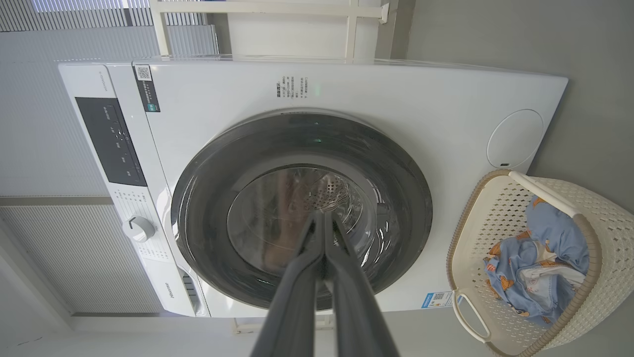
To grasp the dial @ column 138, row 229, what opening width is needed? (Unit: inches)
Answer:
2.1 inches
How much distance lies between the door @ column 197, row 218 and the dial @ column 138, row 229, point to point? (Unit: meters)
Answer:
0.149 meters
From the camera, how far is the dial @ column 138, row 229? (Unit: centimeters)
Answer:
45.4 centimeters
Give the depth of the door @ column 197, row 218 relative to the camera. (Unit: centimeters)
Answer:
40.9 centimeters
